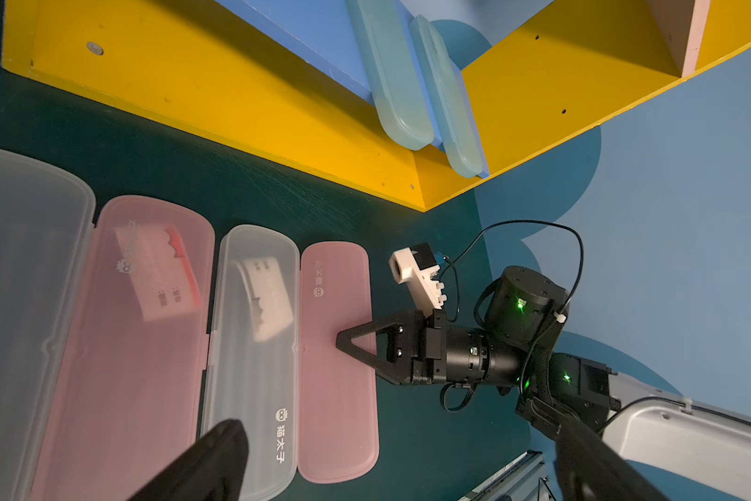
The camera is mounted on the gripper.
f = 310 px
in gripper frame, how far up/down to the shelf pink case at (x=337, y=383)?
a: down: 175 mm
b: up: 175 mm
a
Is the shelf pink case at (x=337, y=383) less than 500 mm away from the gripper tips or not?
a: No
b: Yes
b
